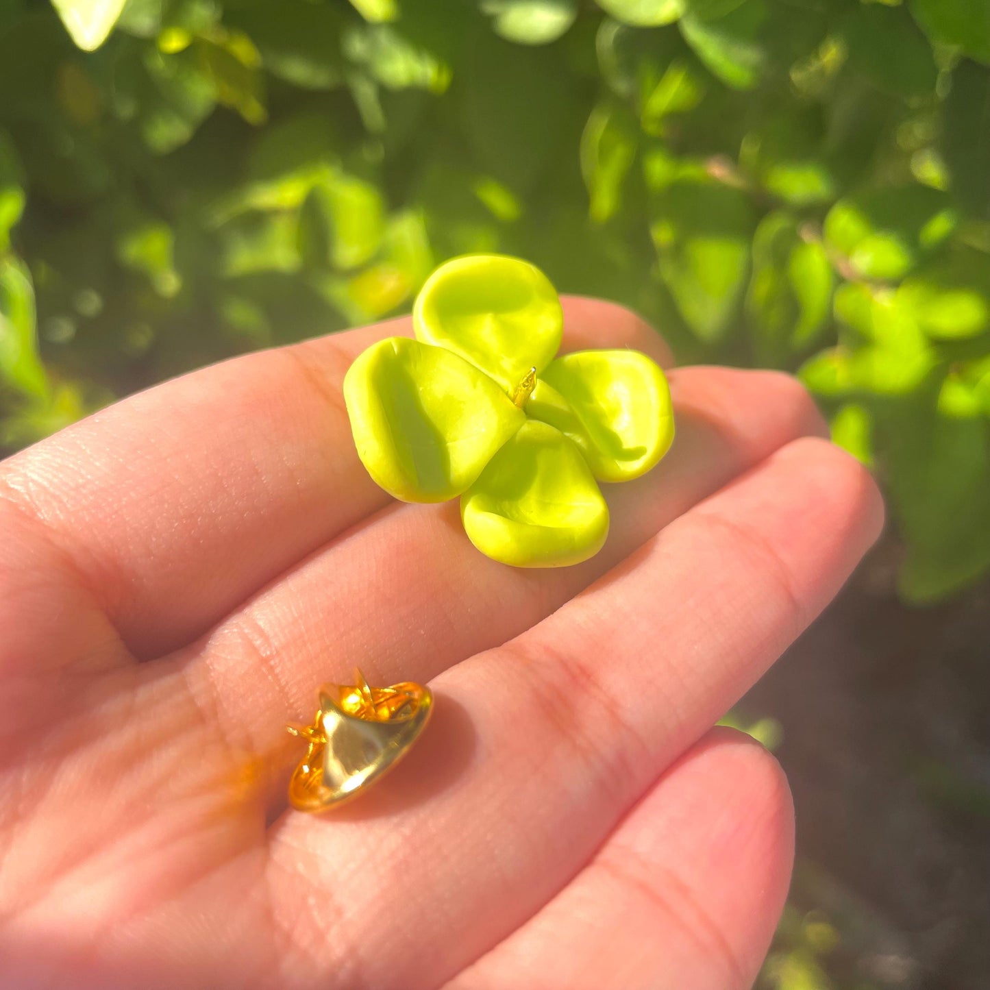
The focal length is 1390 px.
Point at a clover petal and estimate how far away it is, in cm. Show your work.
Location: (425, 418)
Opposite edges: (349, 368), (486, 462)
Size in pixels = √((486 − 349)² + (462 − 368)²) = 166 px
Real size ≈ 1.5 cm
Depth = focal length × real size / size in pixels = 1390 × 1.5 / 166 = 12.6 cm
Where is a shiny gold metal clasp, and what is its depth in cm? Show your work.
Location: (355, 740)
Opposite edges: (289, 801), (421, 684)
Size in pixels = √((421 − 289)² + (801 − 684)²) = 176 px
Real size ≈ 1.5 cm
Depth = focal length × real size / size in pixels = 1390 × 1.5 / 176 = 11.8 cm
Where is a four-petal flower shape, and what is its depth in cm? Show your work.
Location: (507, 415)
Opposite edges: (391, 338), (625, 480)
Size in pixels = √((625 − 391)² + (480 − 338)²) = 274 px
Real size ≈ 2.6 cm
Depth = focal length × real size / size in pixels = 1390 × 2.6 / 274 = 13.2 cm
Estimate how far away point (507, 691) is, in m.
0.124
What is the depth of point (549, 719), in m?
0.123
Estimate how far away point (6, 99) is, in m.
0.146
